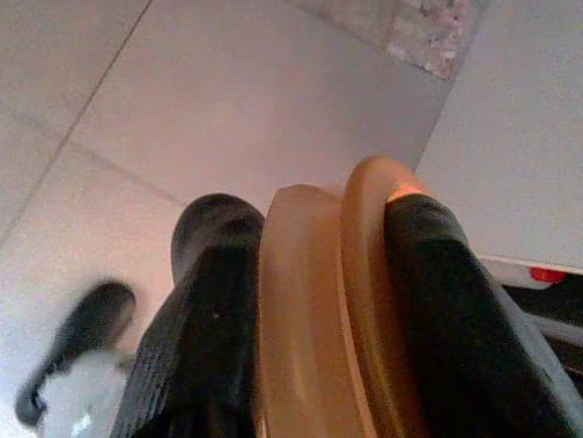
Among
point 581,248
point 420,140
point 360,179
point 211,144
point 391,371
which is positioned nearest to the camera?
point 391,371

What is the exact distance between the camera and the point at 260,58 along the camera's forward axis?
0.729 meters

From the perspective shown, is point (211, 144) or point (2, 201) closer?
point (2, 201)

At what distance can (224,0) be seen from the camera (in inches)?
27.91

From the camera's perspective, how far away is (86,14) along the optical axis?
63.9cm

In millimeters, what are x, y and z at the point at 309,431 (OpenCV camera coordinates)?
(2, 28, 63)

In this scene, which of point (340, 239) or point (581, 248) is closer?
point (340, 239)

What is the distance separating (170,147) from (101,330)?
0.874ft

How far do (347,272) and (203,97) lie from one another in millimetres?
665

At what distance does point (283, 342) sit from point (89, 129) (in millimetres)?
653

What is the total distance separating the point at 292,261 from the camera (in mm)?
78

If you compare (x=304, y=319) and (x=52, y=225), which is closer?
(x=304, y=319)

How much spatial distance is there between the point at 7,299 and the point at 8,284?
1.9 centimetres

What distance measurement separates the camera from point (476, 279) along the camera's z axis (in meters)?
0.066

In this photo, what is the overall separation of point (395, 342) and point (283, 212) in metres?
0.033

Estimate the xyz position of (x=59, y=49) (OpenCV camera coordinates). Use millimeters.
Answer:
(-317, -232, 628)

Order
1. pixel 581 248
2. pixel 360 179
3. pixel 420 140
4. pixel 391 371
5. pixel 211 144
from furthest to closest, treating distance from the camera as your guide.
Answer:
1. pixel 420 140
2. pixel 211 144
3. pixel 581 248
4. pixel 360 179
5. pixel 391 371

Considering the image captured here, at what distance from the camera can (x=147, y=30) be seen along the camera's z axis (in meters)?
0.669

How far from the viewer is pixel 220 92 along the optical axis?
0.706 metres

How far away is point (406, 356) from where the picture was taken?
68mm

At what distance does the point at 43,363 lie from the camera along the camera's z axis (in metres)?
0.616

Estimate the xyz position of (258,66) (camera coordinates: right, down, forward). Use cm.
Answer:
(-5.1, -23.8, 72.7)

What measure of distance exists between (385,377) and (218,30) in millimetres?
722
